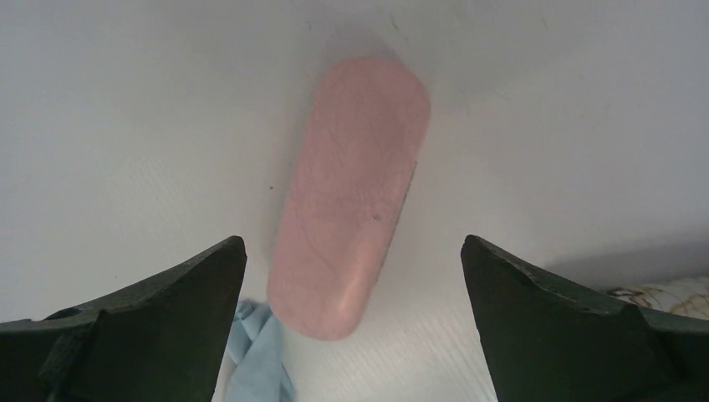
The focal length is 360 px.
Measured at the fingertips, my distance to the pink case located at (370, 113) is 0.080 m.
The lateral correction needed for the light-blue cloth located at (259, 381) is to the left.
